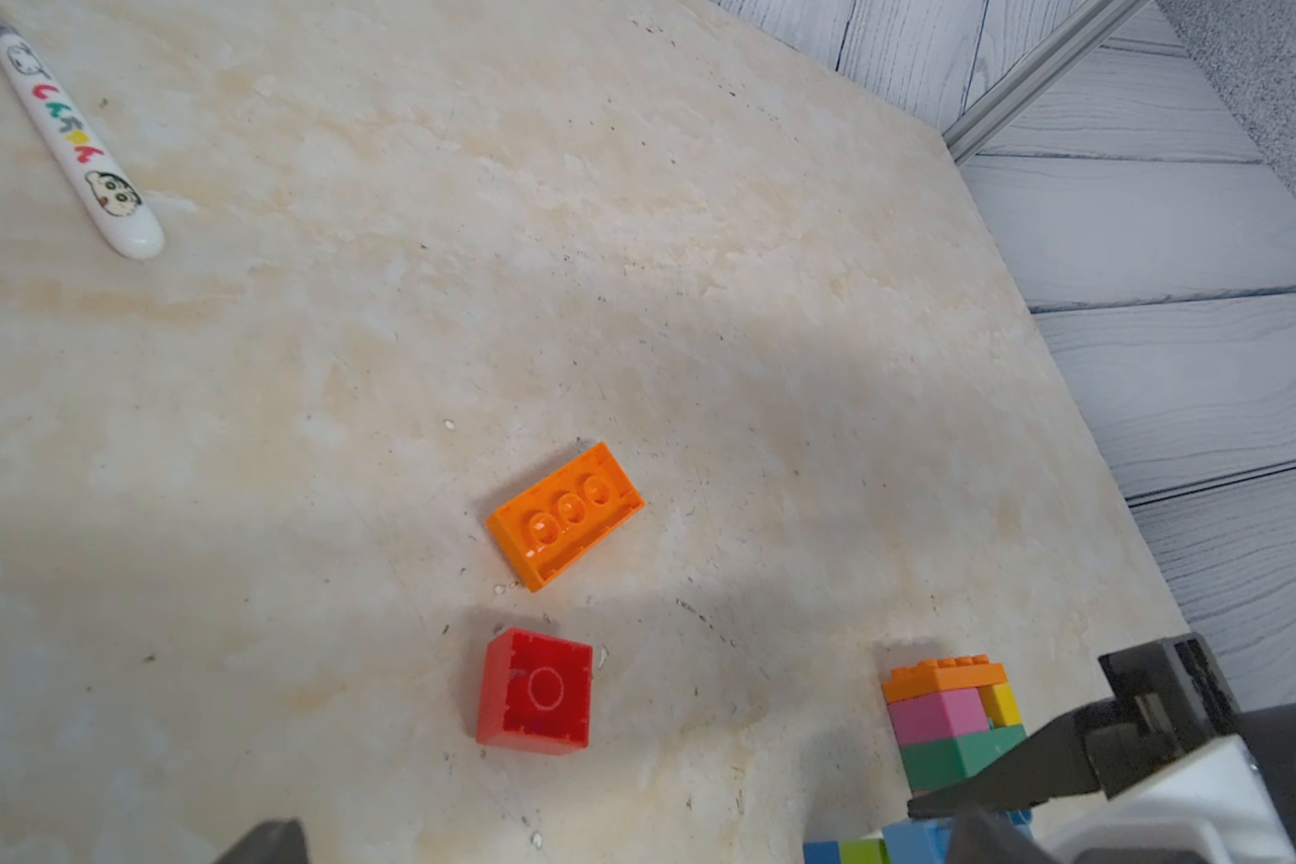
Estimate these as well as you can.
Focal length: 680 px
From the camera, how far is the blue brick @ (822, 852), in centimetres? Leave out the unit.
26.9

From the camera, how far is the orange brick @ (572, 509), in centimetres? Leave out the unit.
26.9

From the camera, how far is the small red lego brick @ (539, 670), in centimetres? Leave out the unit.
22.1

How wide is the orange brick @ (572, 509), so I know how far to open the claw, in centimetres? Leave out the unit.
3.1

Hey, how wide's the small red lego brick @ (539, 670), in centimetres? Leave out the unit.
3.6

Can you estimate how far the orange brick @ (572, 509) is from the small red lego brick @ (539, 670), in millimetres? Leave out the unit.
66

